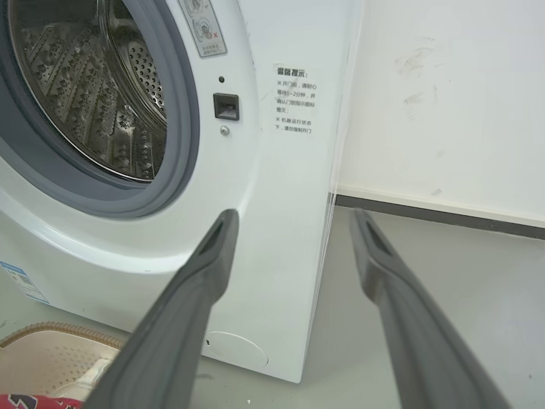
1. Roughly how far is the spot at pixel [363, 60] from the spot at pixel [181, 220] in the actual scene? Give it in inches.
Approximately 24.5 inches
2. need distance the spot at pixel [55, 20] to the spot at pixel [29, 122]
Give it in inches.
Approximately 9.2 inches
3. From the camera, how far is the spot at pixel [88, 158]? Give it in inches.
Approximately 18.0 inches
4. Let me know whether the spot at pixel [117, 375] is farther from the camera than 0.9 inches. (Y/N)
Y
5. Tell me the distance from the viewpoint to the spot at pixel [29, 122]. Give it in inches.
Approximately 16.2 inches
